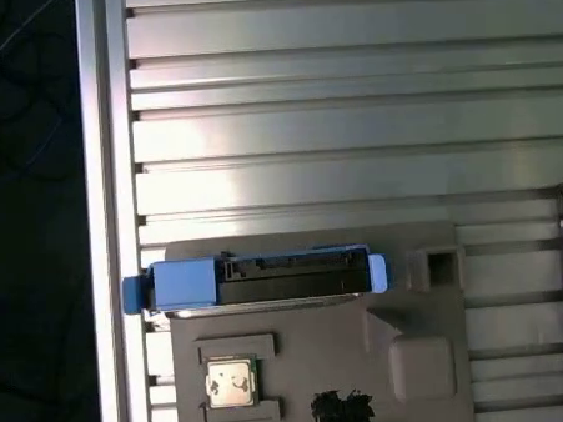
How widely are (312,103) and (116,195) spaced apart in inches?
6.43

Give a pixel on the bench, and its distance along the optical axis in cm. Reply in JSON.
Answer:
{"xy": [406, 84], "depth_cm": 37.7}

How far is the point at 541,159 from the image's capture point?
0.370 meters

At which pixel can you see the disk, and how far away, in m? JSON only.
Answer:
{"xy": [270, 285], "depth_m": 0.214}

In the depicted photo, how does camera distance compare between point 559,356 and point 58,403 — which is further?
point 58,403

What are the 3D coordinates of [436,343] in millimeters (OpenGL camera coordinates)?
(71, -61, -220)

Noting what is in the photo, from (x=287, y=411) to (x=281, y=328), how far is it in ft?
0.196

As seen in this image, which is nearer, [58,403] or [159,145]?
[159,145]

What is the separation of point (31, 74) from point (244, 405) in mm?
1146

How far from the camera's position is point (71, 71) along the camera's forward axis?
48.11 inches

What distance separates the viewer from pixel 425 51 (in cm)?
37.9

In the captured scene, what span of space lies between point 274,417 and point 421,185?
0.659 feet

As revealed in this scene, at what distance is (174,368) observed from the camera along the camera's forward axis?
0.356 m

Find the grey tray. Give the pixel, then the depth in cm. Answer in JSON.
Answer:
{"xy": [418, 371], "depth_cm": 21.9}

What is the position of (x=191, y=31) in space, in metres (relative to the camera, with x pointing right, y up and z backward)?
(-0.067, 0.135, -0.384)

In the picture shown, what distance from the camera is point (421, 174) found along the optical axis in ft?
1.217

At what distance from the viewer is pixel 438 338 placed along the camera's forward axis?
22.2 centimetres

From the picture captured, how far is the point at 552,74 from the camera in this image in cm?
37.6

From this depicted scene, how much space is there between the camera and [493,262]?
1.195 ft
